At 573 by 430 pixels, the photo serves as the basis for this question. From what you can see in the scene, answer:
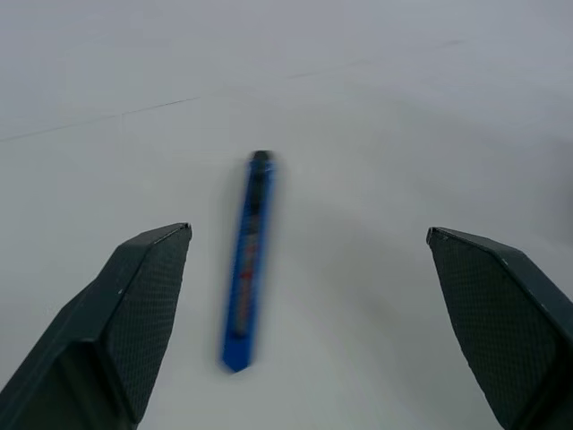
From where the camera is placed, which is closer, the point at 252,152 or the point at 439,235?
the point at 439,235

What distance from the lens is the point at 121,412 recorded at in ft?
0.213

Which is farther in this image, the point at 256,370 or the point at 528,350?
the point at 256,370

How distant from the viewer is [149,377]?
73 mm

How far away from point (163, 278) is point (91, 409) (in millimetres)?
30

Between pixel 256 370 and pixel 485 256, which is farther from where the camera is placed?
pixel 256 370

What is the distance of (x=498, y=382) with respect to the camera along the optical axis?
0.070m

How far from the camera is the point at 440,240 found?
0.318 feet

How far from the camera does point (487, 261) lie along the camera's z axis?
7.4 cm

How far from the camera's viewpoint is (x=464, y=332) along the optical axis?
0.270ft

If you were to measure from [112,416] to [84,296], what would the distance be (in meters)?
0.023

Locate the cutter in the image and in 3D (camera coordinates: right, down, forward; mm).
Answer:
(246, 260), at (-21, 23, 186)

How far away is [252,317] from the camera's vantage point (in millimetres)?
170

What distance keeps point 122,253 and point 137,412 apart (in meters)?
0.031

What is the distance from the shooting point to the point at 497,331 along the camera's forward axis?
0.070 m

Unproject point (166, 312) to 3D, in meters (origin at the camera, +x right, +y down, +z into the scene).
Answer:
(-0.028, 0.023, 0.083)

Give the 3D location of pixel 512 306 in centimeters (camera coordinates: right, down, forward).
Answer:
(4.3, 1.7, 6.6)

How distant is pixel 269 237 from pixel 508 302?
144 mm
